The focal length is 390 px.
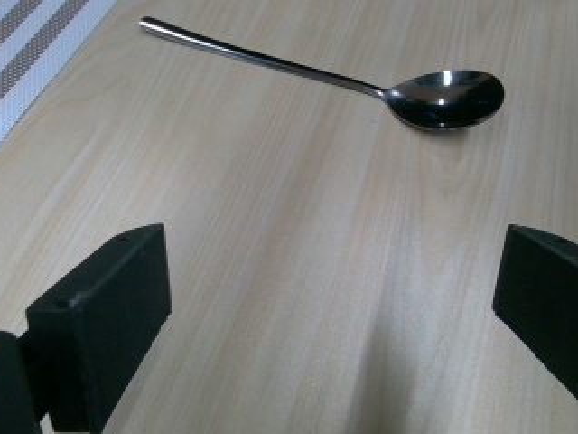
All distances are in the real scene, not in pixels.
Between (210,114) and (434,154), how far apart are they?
0.108 metres

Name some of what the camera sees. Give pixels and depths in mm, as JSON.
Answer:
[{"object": "shiny steel spoon", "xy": [349, 82], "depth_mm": 197}]

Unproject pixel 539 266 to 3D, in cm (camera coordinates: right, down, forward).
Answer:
(5.3, 1.0, 8.1)

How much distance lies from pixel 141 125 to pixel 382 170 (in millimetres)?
113

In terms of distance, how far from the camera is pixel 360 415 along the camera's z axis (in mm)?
134

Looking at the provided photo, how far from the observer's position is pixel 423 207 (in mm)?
170

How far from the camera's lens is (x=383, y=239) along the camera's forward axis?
16.2cm

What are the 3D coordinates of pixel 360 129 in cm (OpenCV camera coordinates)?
(3.4, -4.2, 18.7)

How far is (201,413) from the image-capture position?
0.133 m

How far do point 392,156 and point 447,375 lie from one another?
0.312 feet

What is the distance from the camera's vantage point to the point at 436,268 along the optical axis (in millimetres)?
158

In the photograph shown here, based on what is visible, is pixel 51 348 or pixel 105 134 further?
pixel 105 134

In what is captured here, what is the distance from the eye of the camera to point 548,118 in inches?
7.59

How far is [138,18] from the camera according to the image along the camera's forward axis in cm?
21.6

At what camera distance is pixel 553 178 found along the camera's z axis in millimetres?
177

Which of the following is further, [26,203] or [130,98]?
[130,98]

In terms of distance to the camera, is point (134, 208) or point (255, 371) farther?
point (134, 208)

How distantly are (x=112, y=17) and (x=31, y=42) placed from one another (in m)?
0.043
